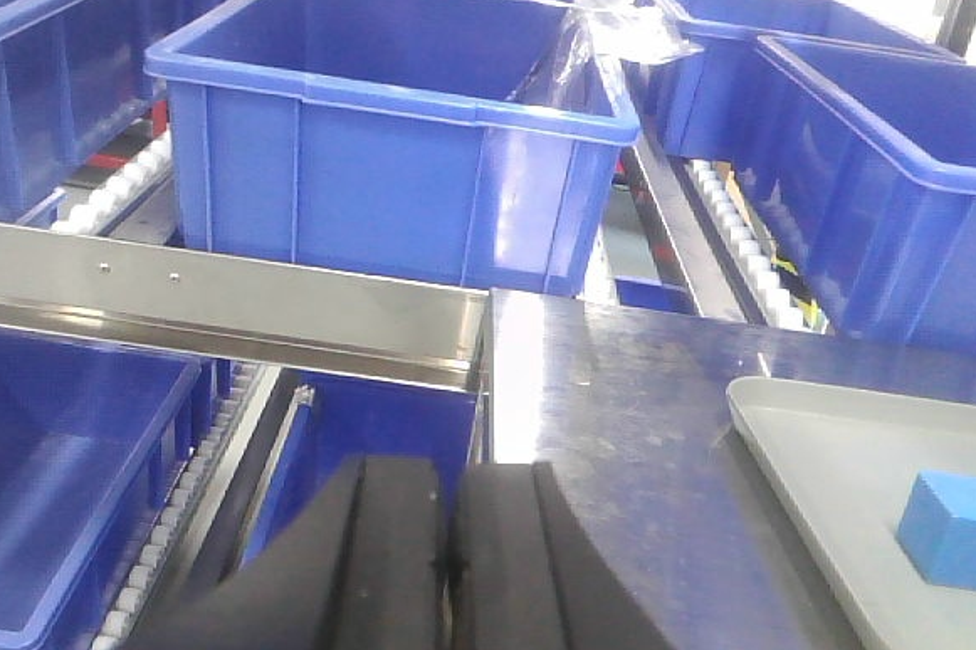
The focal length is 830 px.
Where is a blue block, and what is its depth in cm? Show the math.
Location: (944, 529)
Opposite edges: (940, 471), (940, 585)
Span in the image = 585 − 471 = 114 px
Real span ≈ 4.9 cm
Depth = focal length × real span / span in the image = 830 × 4.9 / 114 = 35.7 cm
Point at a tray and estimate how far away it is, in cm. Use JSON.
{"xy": [802, 459], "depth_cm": 44.4}
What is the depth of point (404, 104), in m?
0.578
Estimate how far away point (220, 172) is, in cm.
62.8
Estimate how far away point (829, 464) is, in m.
0.442
